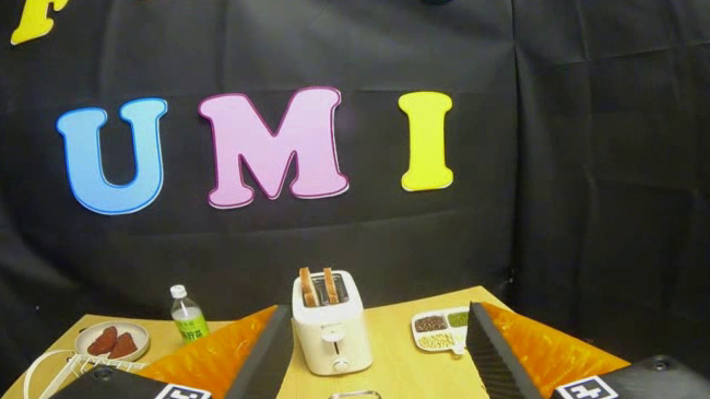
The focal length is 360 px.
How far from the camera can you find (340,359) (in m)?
0.570

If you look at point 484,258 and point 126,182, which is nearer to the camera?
point 126,182

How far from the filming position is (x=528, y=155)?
101.1 centimetres

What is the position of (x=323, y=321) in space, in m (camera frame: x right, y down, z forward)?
(-0.053, 0.231, 0.557)

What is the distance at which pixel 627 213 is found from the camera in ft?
2.371

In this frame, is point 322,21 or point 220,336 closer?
point 220,336

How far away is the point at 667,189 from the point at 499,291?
68.0cm

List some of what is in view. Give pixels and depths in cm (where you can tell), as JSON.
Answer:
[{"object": "green-labelled bottle", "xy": [189, 314], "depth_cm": 58.8}, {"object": "white toaster", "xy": [332, 325], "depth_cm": 55.7}, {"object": "divided snack dish", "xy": [437, 329], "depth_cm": 70.4}, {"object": "white wire dish rack", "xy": [57, 374]}]

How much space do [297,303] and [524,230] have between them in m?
0.800

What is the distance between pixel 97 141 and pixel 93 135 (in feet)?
0.082

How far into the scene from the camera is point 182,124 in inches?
30.82

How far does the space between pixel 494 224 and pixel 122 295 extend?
3.690 ft

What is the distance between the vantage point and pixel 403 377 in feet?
1.880

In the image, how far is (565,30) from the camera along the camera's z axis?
77.8 centimetres

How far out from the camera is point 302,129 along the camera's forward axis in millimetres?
854

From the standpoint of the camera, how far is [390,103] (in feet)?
2.952

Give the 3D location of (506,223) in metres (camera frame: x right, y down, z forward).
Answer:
(0.479, 0.095, 1.068)

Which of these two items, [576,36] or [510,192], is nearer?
[576,36]
